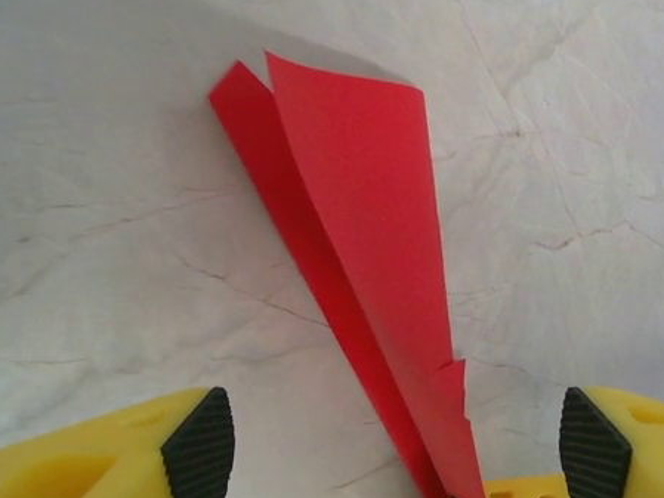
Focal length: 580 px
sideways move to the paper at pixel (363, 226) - Left by 1 centimetre.
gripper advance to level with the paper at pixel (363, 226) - 9 centimetres.
